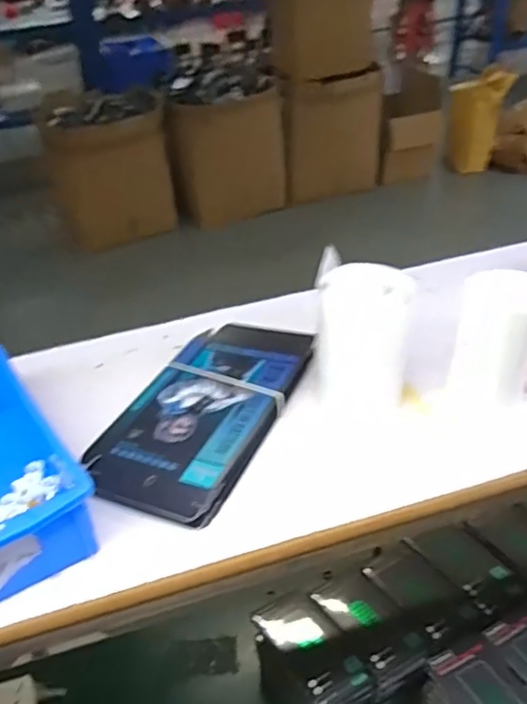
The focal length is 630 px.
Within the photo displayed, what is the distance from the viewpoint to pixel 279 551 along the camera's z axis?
0.398 m

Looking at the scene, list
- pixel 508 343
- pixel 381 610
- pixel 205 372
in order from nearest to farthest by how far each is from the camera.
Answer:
pixel 508 343 < pixel 205 372 < pixel 381 610

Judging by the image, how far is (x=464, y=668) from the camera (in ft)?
2.185

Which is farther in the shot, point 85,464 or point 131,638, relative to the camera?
point 131,638

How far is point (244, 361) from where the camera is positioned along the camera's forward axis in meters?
0.533

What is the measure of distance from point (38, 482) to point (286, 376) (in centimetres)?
21.0

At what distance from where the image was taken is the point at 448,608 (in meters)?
0.730

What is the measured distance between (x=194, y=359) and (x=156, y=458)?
125 millimetres

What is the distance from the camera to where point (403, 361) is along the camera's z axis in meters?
0.490

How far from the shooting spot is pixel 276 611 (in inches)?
29.94

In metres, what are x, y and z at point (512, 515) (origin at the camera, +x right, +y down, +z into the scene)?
(0.337, 0.226, 0.847)

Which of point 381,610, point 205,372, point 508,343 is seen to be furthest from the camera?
point 381,610

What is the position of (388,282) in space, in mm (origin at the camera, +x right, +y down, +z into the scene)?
(87, -46, 461)

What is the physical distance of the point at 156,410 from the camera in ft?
1.590

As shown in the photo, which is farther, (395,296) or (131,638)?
(131,638)

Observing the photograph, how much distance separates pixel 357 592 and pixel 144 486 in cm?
44.5

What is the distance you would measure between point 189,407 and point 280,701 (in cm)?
52.6

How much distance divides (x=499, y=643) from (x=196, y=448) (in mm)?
475

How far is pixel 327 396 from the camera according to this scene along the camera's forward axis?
1.655 feet

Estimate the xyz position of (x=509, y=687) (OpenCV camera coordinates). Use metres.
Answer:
(0.267, 0.366, 0.649)

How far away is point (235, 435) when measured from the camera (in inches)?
18.02

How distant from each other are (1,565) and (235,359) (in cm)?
25.5

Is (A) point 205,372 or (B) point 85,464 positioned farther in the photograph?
(A) point 205,372
